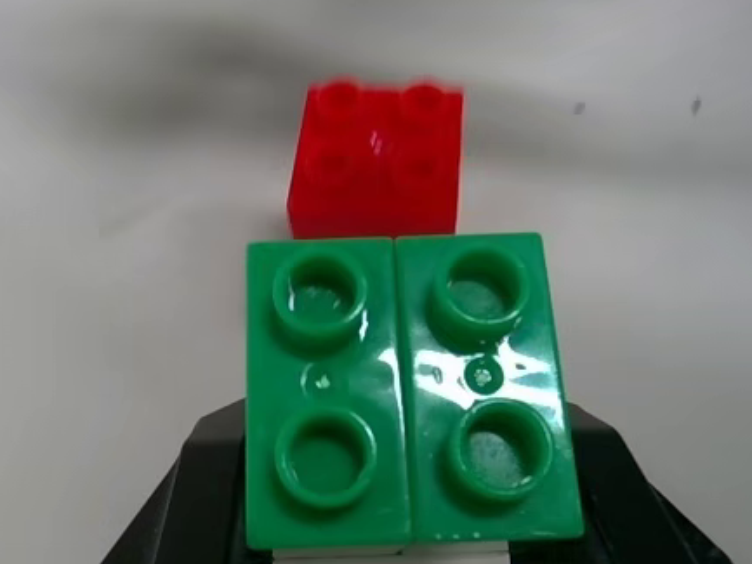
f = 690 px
Question: Grasp planning: width of the green cube @ (327, 491)?
Answer: around 1.6 centimeters

Question: length the green cube @ (327, 491) please
Answer: around 3.3 centimeters

Question: I want to know how far the red cube @ (377, 162) is from the green cube @ (327, 491).
Answer: around 7.7 centimeters

